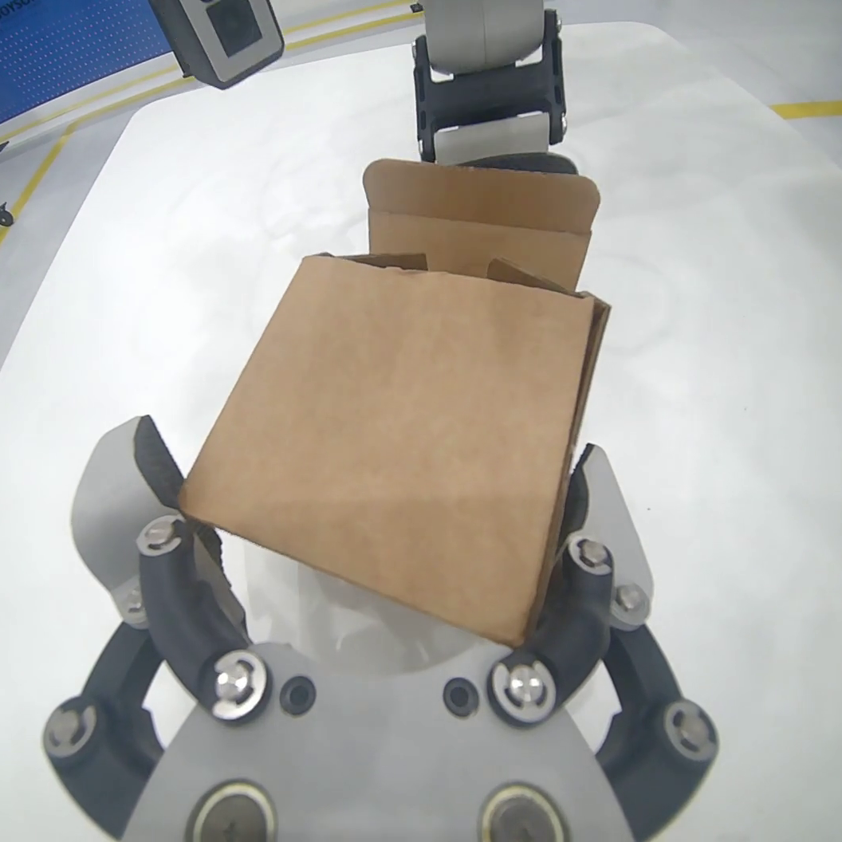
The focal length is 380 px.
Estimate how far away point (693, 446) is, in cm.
15.7
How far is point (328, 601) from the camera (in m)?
0.146
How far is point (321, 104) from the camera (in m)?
0.347
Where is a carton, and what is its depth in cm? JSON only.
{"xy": [394, 437], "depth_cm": 8.5}
